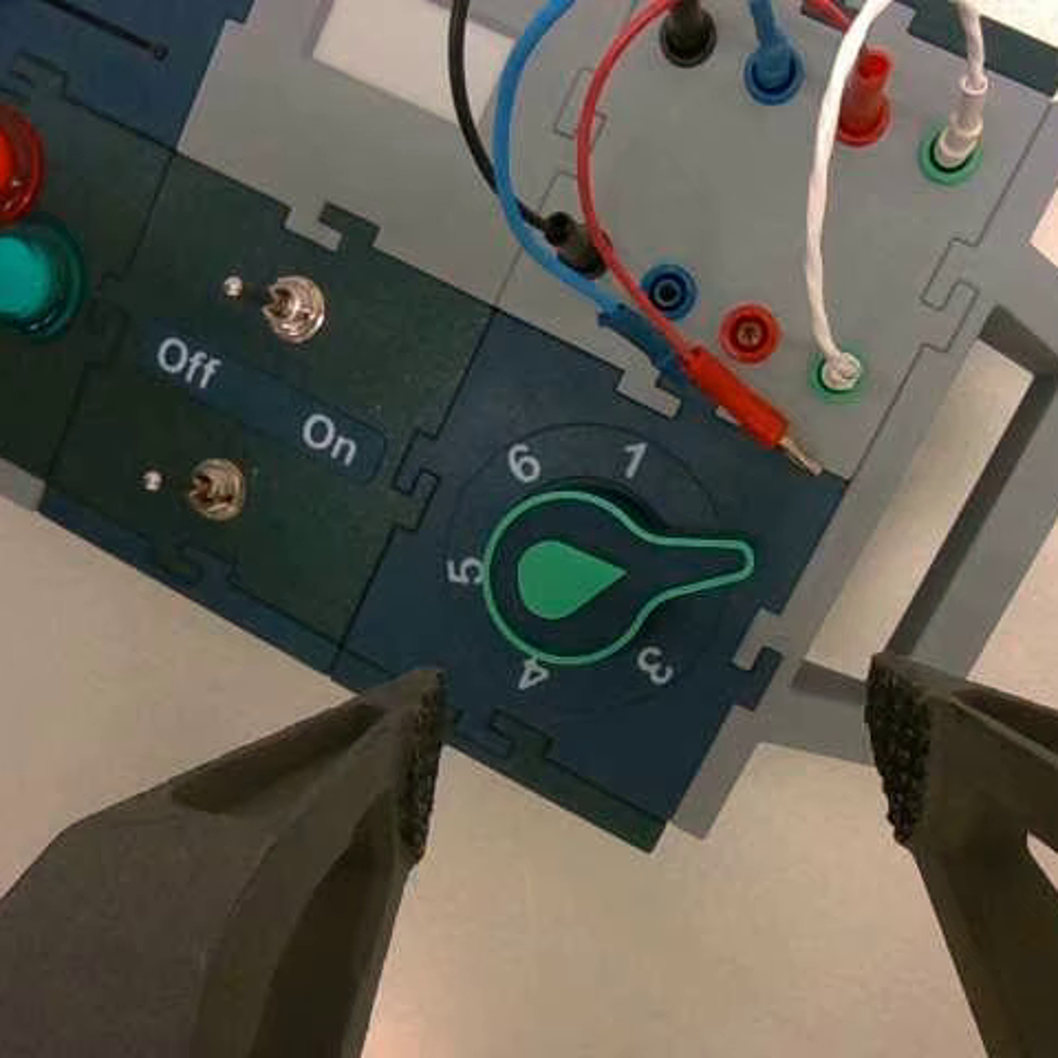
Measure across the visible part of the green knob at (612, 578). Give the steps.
Physical size ≈ 3.5 cm
Edge pixels: (585, 664), (632, 519)
Apparent size = √((632 - 585)² + (664 - 519)²) = 152 px
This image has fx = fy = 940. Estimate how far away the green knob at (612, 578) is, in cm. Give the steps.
Distance = focal length × physical size / apparent size = 940 × 3.5 / 152 = 21.6 cm
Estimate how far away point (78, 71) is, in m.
0.247
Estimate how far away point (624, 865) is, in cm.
31.5
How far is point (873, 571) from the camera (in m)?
0.274
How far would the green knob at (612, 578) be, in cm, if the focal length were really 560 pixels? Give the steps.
Distance = focal length × physical size / apparent size = 560 × 3.5 / 152 = 12.9 cm
